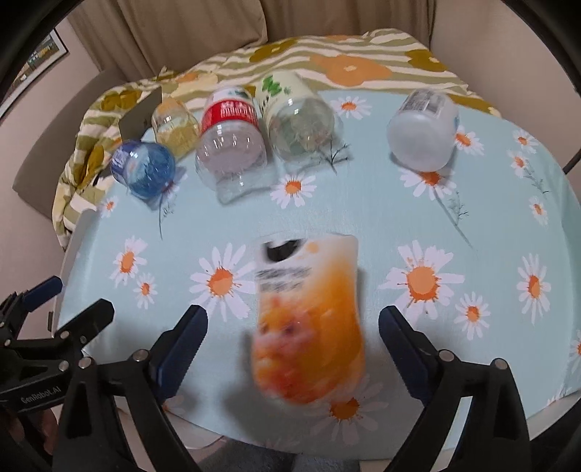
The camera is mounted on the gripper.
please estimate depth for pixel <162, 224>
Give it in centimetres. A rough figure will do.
The depth is 21 centimetres.

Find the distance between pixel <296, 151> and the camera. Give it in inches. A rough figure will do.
8 inches from the camera.

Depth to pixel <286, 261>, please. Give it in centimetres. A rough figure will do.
Close to 11 centimetres.

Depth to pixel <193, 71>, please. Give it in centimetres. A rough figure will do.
Looks like 83 centimetres.

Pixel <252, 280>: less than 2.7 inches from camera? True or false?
false

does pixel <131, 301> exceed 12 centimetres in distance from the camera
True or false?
true

